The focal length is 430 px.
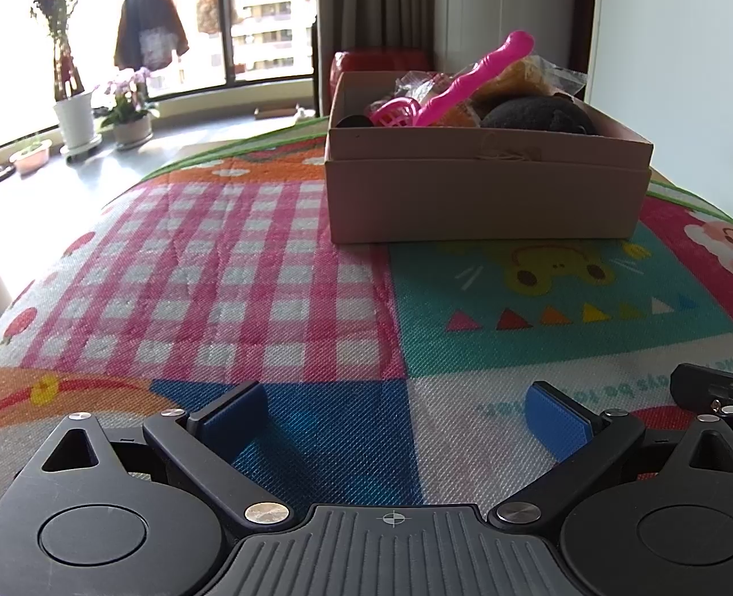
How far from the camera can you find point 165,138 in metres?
2.360

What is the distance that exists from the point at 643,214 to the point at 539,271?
141mm

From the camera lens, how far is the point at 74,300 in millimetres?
206

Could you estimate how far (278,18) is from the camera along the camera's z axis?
241.2cm

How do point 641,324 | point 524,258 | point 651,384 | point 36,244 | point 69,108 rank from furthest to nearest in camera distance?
point 69,108
point 36,244
point 524,258
point 641,324
point 651,384

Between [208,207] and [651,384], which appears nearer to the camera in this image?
[651,384]

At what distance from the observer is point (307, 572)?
5.0 cm

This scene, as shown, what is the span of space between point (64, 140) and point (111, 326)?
304.1 cm

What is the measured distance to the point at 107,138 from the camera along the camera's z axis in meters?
2.419

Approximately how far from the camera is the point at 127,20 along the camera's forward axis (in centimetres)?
220.1

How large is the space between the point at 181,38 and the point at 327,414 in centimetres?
324.4

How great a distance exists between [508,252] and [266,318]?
0.451ft

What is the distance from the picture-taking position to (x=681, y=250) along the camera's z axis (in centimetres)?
23.7

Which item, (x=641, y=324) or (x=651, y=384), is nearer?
(x=651, y=384)

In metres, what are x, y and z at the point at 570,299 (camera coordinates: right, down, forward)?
(0.104, 0.001, 0.202)

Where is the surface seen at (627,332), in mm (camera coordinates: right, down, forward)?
(126, 18, 180)

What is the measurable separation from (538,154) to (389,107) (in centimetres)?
10.4

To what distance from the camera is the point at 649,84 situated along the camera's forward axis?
1.612 ft

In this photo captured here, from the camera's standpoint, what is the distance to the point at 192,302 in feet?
0.681

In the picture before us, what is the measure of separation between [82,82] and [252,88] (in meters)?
1.293

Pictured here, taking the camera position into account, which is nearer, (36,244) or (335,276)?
(335,276)

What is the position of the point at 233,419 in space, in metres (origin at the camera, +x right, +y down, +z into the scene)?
(-0.040, 0.036, 0.120)

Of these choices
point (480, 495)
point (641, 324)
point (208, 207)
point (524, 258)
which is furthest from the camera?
point (208, 207)
